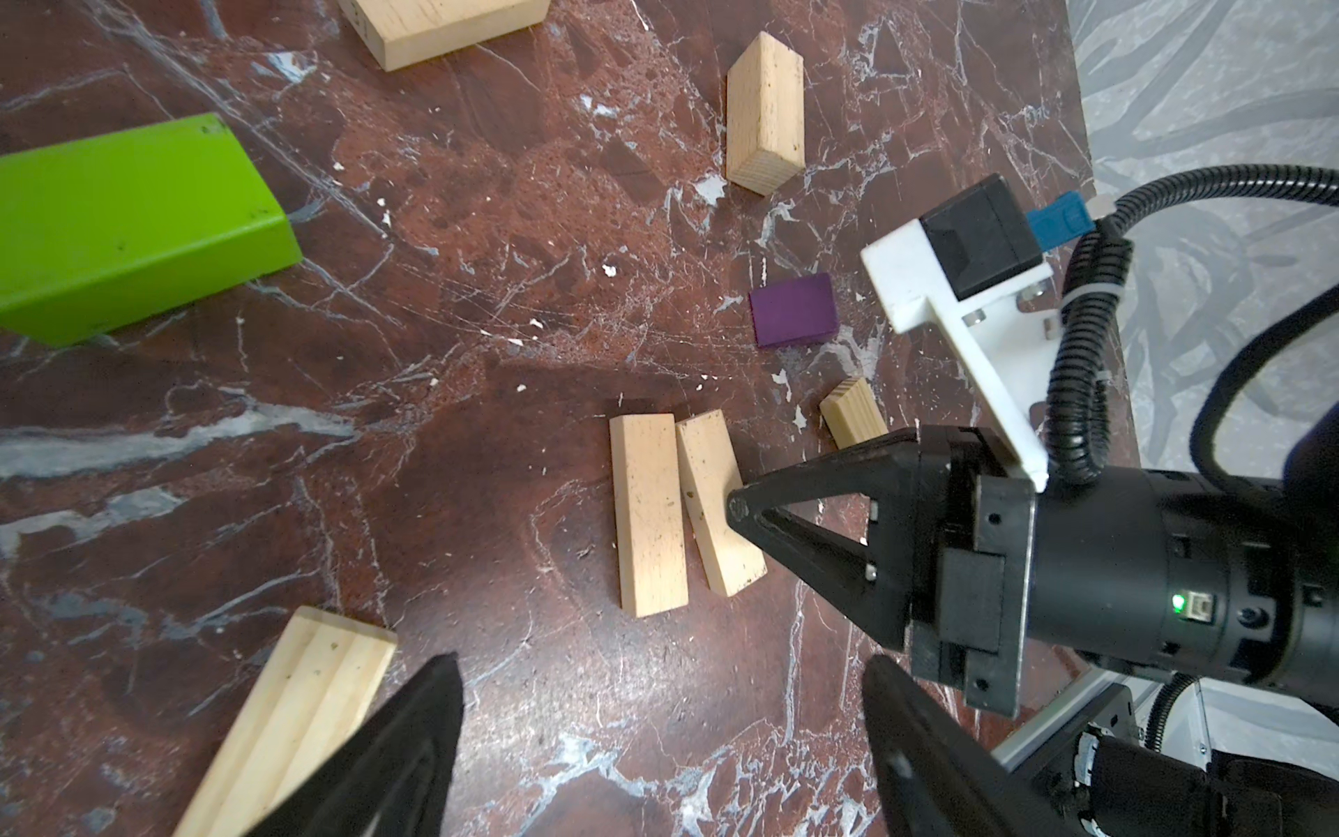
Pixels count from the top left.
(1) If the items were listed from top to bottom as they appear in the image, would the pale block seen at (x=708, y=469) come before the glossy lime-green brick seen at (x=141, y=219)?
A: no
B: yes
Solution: A
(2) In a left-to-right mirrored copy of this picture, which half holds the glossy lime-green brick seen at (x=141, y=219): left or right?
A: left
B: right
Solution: B
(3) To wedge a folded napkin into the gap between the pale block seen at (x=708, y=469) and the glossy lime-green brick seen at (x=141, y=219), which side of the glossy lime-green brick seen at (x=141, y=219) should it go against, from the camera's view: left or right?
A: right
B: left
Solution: A
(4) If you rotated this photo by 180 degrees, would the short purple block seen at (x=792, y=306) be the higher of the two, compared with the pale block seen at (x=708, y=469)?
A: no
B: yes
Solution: A
